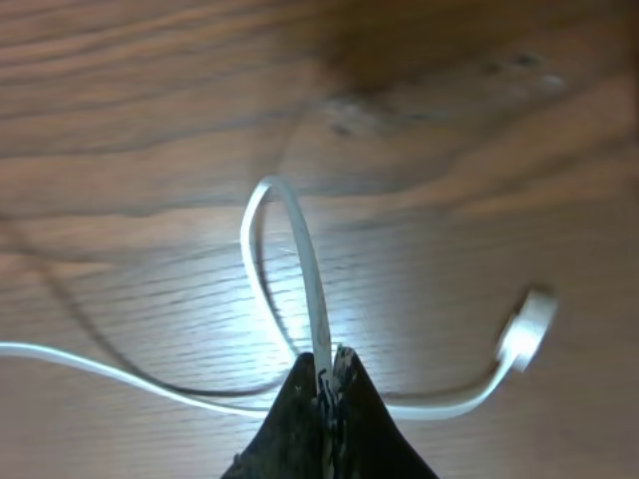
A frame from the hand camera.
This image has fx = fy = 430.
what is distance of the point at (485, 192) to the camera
0.163 m

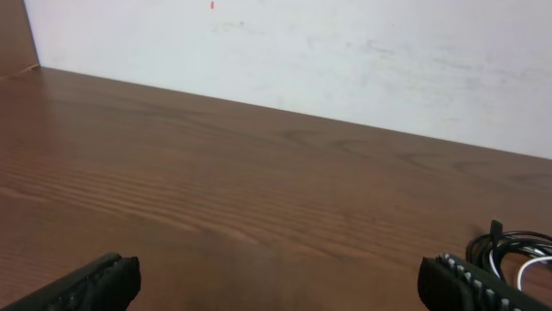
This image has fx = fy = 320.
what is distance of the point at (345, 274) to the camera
0.301 m

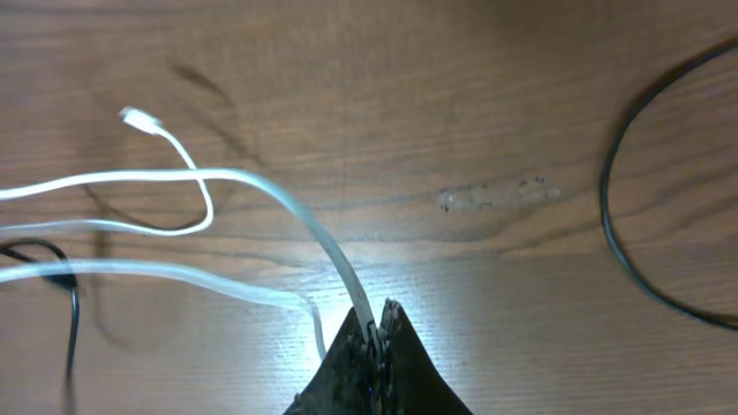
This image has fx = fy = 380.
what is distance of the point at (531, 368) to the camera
0.275 m

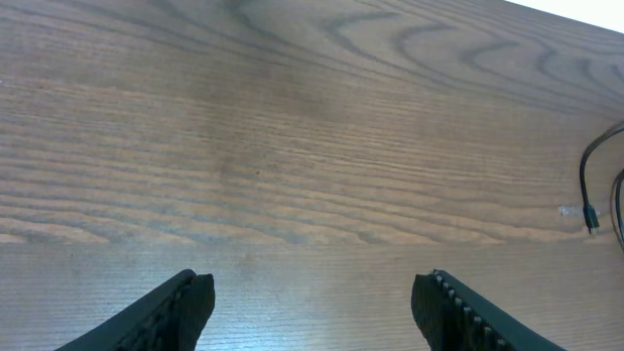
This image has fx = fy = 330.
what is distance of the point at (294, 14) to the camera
0.371 m

